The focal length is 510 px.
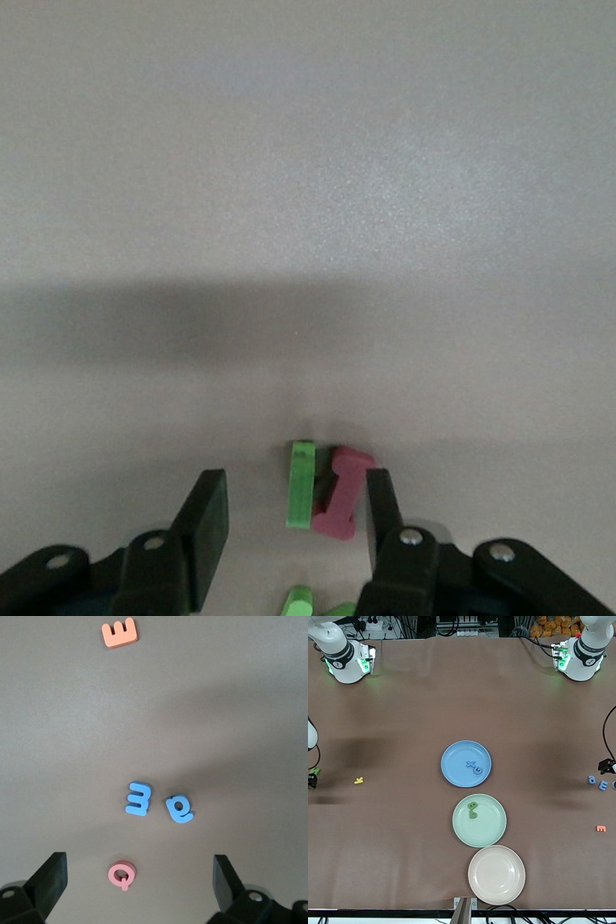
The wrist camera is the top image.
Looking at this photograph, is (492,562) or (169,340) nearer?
(492,562)

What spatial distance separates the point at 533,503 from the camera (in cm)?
18.8

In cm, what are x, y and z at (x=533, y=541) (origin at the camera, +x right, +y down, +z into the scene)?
(8.7, 9.0, 19.0)

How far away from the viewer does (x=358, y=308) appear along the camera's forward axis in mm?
180

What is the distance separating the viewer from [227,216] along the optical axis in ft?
0.58

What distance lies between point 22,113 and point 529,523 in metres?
0.23

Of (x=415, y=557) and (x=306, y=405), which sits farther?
(x=306, y=405)

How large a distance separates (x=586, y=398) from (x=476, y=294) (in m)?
0.06

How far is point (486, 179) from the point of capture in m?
0.17

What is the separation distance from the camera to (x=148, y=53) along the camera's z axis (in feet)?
0.56

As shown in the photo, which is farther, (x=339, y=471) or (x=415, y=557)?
(x=339, y=471)

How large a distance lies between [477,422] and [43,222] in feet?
0.56

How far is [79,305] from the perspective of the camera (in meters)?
0.18

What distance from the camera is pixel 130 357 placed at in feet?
0.60

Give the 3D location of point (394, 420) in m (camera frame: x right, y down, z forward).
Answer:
(0.032, 0.042, 0.185)

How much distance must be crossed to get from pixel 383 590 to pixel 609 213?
15.4 cm

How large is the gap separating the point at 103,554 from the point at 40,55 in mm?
178

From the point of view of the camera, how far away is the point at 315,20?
17.0cm

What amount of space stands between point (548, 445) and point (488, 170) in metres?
0.10

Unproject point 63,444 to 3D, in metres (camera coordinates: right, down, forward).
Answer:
(-0.088, 0.050, 0.185)

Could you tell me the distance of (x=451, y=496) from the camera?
7.39 inches
